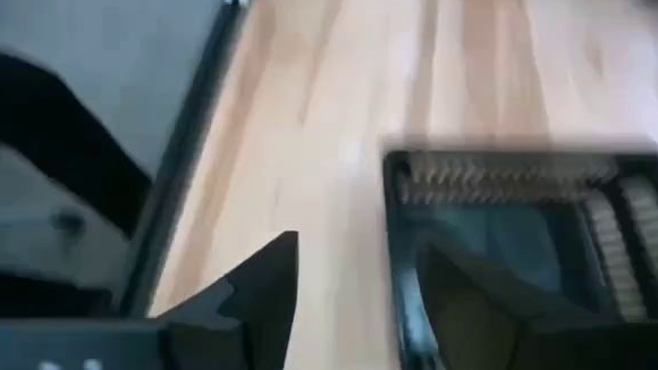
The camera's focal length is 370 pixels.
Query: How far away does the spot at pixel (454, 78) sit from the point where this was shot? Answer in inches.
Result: 10.8 inches
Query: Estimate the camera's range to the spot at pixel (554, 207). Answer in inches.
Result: 9.7 inches
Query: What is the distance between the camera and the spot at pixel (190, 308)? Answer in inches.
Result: 2.4 inches
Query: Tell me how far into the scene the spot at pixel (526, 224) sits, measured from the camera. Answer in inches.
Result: 9.4 inches
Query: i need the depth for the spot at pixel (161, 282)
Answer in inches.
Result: 8.1 inches
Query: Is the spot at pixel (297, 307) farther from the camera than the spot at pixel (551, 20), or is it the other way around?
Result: The spot at pixel (551, 20)
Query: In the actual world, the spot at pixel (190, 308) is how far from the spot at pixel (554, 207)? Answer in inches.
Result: 10.0 inches
